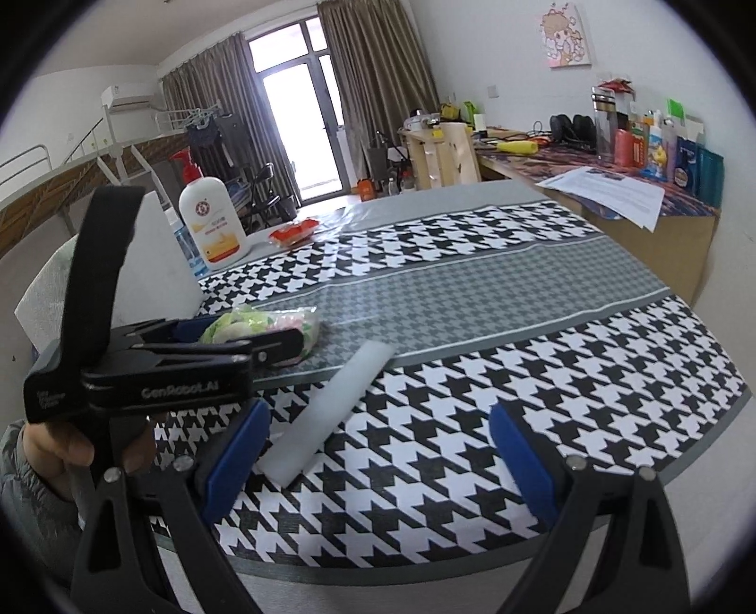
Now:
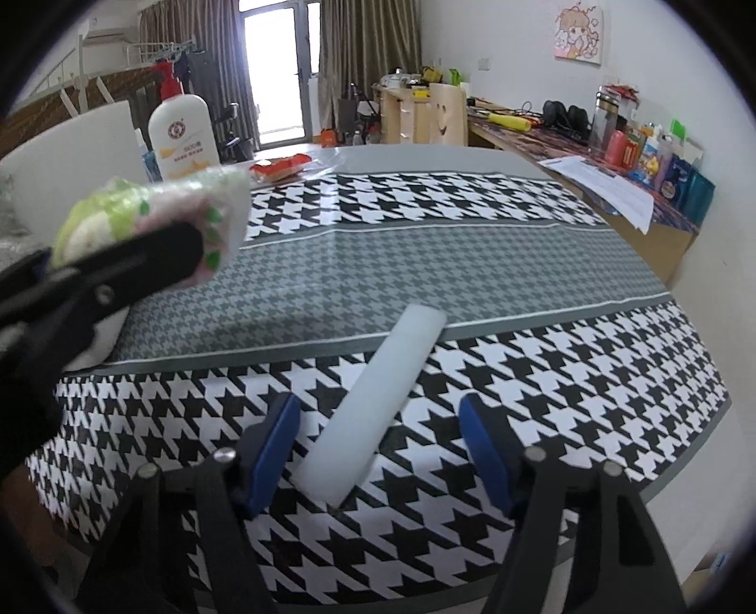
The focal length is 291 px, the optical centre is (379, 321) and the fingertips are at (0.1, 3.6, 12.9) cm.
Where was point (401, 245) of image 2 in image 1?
[377, 292]
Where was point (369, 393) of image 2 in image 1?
[320, 410]
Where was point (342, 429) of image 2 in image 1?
[295, 436]
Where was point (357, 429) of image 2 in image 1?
[308, 435]
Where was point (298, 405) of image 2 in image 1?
[270, 418]
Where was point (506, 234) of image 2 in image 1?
[479, 266]
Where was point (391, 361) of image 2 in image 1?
[340, 386]
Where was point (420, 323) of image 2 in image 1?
[370, 356]
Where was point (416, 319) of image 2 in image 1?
[366, 354]
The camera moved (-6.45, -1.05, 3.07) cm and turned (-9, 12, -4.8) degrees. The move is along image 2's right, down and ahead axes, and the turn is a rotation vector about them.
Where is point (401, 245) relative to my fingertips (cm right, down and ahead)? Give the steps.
Match in image 1: (377, 292)
Lens distortion: small
Corrected for the turn = (377, 292) rotated by (9, -12, 4.8) degrees = (319, 241)
Parallax in x = 319 - 401 = -82 px
Pixels from centre = 319 - 379 = -60 px
Depth = (focal length * move right - pixels from centre * move ahead) / parallax = (291 * (-6.45) - (-60) * 3.07) / (-82) = (-1876.95 - (-184.2)) / (-82) = -1692.75 / (-82) = 20.6 cm
Right of the camera ≈ 1.6 cm
Down from the camera ≈ -5.6 cm
Offset = (right, down, depth) - fingertips = (1.6, -5.6, 20.6) - (0.1, 3.6, 12.9) = (1.5, -9.2, 7.7) cm
Is that point where the fingertips would close? no
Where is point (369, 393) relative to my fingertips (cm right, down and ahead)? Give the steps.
Match in image 1: (320, 410)
Lens distortion: small
Corrected for the turn = (320, 410) rotated by (9, -12, 4.8) degrees = (250, 358)
Parallax in x = 250 - 369 = -119 px
Pixels from centre = 250 - 379 = -129 px
Depth = (focal length * move right - pixels from centre * move ahead) / parallax = (291 * (-6.45) - (-129) * 3.07) / (-119) = (-1876.95 - (-396.03)) / (-119) = -1480.92 / (-119) = 12.4 cm
Right of the camera = (x - centre x) * depth / focal length = (369 - 379) * 12.4 / 291 = -0.4 cm
Down from the camera = (y - centre y) * depth / focal length = (393 - 321) * 12.4 / 291 = 3.1 cm
Offset = (right, down, depth) - fingertips = (-0.4, 3.1, 12.4) - (0.1, 3.6, 12.9) = (-0.5, -0.5, -0.5) cm
Is that point where the fingertips would close? yes
